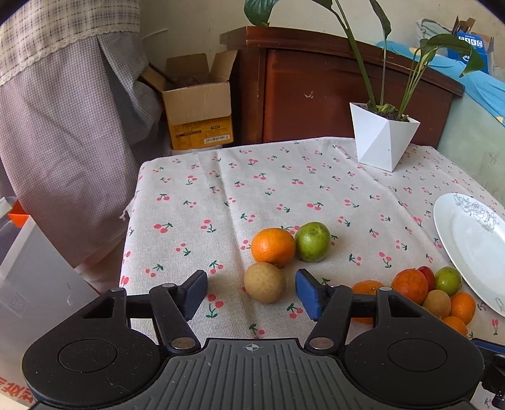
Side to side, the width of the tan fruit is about 0.029 m.
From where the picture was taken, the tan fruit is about 0.144 m away.
